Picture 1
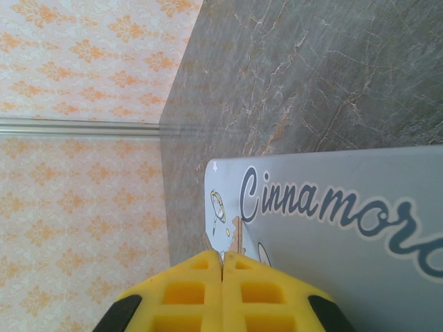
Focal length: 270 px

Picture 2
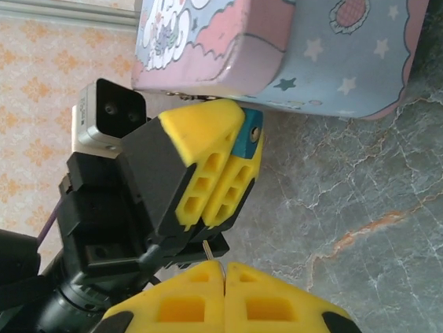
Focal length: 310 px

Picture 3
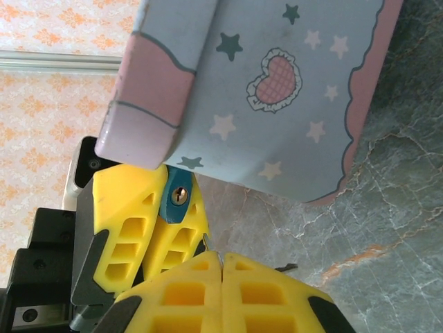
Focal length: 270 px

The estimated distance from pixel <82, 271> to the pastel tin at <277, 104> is 11 cm.
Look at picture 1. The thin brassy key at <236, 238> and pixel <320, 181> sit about 6 cm from each other.
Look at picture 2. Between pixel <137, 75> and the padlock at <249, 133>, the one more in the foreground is the padlock at <249, 133>.
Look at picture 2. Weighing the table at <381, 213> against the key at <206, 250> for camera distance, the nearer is the table.
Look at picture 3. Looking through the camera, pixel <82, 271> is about 11 cm away.
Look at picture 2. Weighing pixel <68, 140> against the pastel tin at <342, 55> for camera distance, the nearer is the pastel tin at <342, 55>.
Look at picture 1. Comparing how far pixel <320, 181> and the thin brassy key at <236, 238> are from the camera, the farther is the thin brassy key at <236, 238>.
